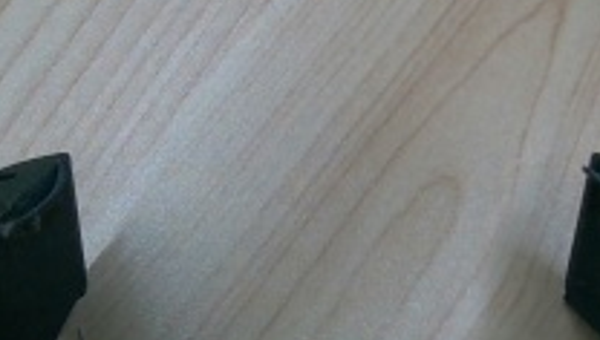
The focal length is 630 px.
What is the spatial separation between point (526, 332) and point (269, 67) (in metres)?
0.07

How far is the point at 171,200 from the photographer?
109 mm

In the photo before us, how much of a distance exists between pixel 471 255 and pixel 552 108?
0.04 m

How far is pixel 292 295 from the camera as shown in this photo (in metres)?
0.10

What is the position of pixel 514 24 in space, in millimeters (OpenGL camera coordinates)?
(43, 29, -129)

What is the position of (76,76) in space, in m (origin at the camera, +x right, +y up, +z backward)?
(-0.043, 0.018, -0.120)

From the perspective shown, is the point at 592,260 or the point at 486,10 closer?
the point at 592,260

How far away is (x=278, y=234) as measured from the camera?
10.7 cm

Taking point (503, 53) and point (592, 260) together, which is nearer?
point (592, 260)

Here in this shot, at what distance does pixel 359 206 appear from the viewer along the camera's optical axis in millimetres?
109

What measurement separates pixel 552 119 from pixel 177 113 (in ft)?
0.23

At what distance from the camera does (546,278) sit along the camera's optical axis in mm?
104

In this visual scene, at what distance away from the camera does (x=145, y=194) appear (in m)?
0.11

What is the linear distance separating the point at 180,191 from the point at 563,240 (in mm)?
67

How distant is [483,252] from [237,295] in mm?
42

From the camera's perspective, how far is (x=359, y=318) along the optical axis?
0.10m

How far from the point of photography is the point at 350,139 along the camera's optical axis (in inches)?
4.55

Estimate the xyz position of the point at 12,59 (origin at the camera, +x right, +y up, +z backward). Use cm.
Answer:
(-5.6, 2.2, -12.2)

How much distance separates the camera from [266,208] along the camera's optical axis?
4.28 inches

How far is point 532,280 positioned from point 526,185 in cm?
1.8

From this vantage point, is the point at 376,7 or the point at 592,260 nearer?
the point at 592,260
